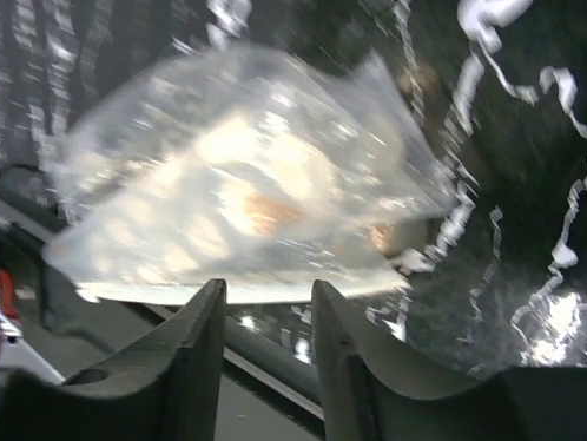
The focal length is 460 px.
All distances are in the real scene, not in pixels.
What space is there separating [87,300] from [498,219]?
1.030ft

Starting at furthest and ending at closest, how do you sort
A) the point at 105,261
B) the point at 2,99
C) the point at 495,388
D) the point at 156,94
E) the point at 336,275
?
the point at 2,99, the point at 105,261, the point at 156,94, the point at 336,275, the point at 495,388

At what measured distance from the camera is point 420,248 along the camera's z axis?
20.0cm

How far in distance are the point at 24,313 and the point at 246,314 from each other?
295 mm

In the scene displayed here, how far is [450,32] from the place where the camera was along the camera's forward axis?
0.176 meters

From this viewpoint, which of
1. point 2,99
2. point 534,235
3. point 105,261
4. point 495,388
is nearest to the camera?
point 495,388

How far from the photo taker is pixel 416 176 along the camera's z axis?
7.63 inches

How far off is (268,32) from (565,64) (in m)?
0.127

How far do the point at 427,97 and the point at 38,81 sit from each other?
306 millimetres

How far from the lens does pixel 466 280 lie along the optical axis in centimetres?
19.1

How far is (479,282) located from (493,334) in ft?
0.073

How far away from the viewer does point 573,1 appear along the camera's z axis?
154 millimetres

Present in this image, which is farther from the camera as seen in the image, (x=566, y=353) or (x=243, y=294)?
(x=243, y=294)

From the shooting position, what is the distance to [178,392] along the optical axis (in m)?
0.079

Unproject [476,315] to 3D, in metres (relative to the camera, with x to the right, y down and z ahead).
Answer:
(0.075, 0.039, 0.192)

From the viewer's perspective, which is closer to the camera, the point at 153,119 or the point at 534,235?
the point at 534,235

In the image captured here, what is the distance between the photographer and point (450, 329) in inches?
7.85

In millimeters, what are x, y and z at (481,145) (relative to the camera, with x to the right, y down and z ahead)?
(71, -28, 178)

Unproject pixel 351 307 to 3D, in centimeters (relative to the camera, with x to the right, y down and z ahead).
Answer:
(1.5, 2.2, 12.0)

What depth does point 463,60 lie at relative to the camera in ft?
0.576

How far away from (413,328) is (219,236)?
0.339 ft

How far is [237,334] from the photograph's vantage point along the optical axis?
0.283 metres

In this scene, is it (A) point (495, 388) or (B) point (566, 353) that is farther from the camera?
(B) point (566, 353)
